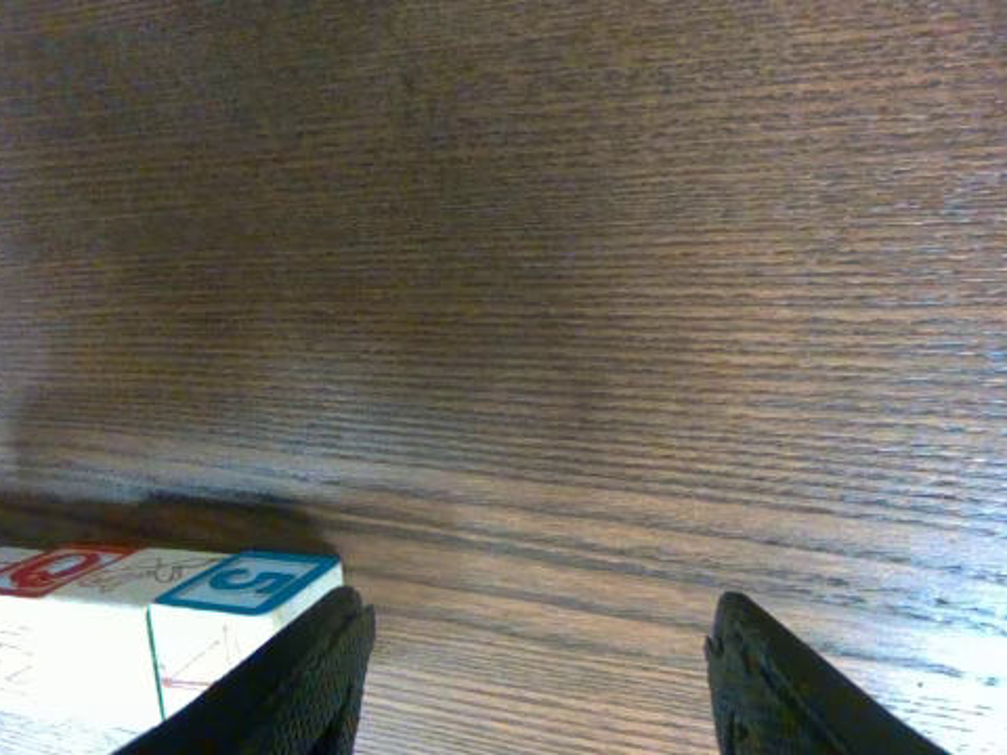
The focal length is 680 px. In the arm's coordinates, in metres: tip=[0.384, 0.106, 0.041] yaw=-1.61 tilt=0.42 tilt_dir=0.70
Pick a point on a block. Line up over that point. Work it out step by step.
Block: pixel (217, 617)
Spot straight below the gripper: (605, 514)
Offset right in the image ≈ -0.073 m
Offset up in the image ≈ -0.020 m
Image right, in the arm's axes = (cos(yaw), sin(yaw)) = (cos(-1.61), sin(-1.61)) = (-0.039, -0.999)
Image up, in the arm's axes = (-sin(yaw), cos(yaw)) = (0.999, -0.039)
Move = offset right × image right + offset up × image up = -0.073 × (-0.039, -0.999) + (-0.020) × (0.999, -0.039) = (-0.017, 0.074) m
Goal = tip + move = (0.384, 0.106) + (-0.017, 0.074) = (0.367, 0.180) m
Distance to move = √((-0.017)² + 0.074²) = 0.076 m
Already lined up (within 0.02 m)? 0.076 ≥ 0.02, so no
